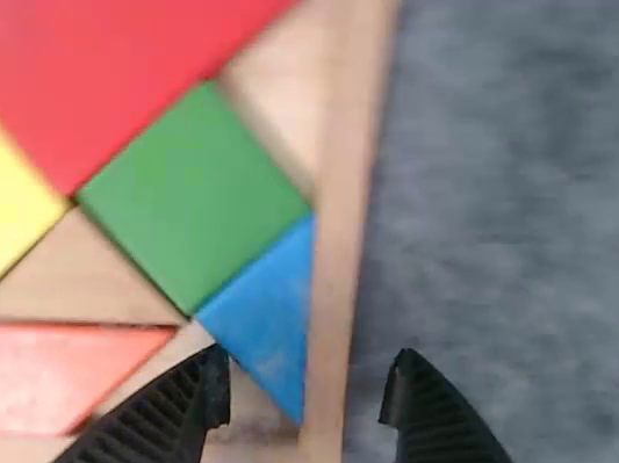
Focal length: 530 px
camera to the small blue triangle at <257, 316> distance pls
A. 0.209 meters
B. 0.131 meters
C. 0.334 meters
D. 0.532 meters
B. 0.131 meters
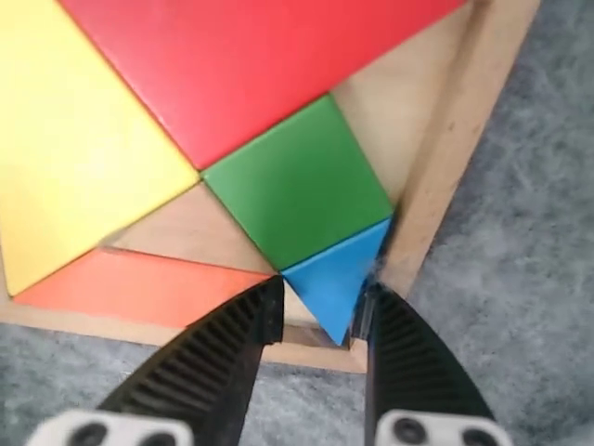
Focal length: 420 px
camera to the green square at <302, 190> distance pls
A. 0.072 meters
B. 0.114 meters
B. 0.114 meters
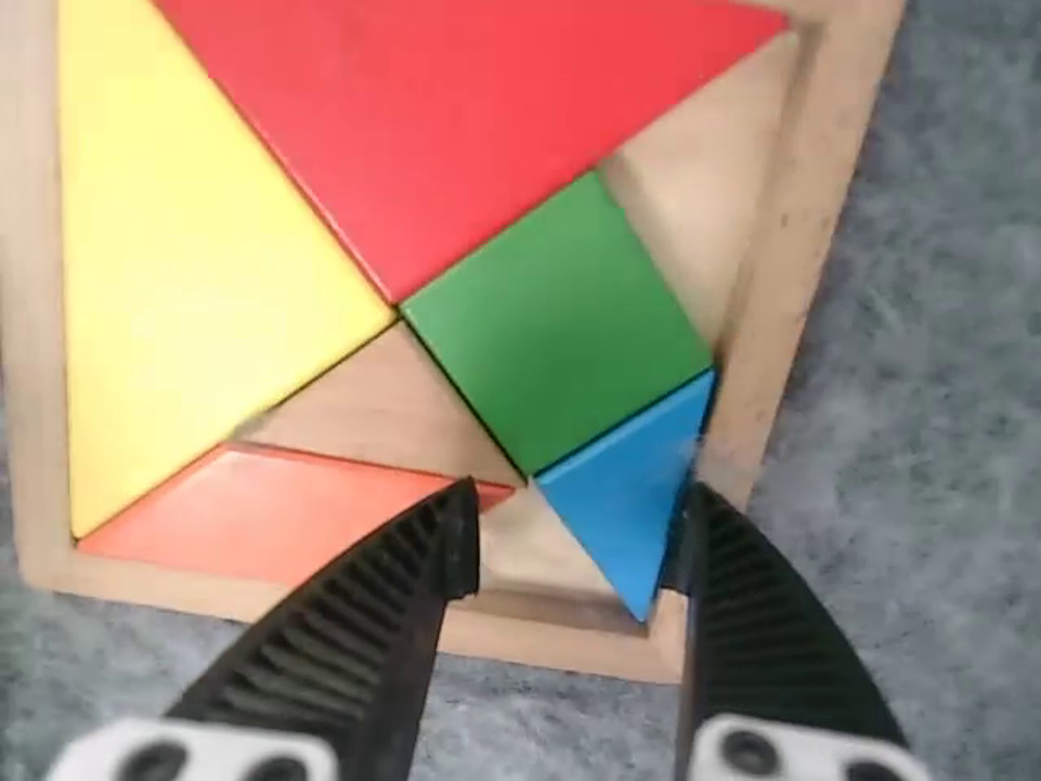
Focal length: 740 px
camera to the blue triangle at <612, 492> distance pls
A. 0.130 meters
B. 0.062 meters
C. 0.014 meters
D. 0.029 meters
A. 0.130 meters
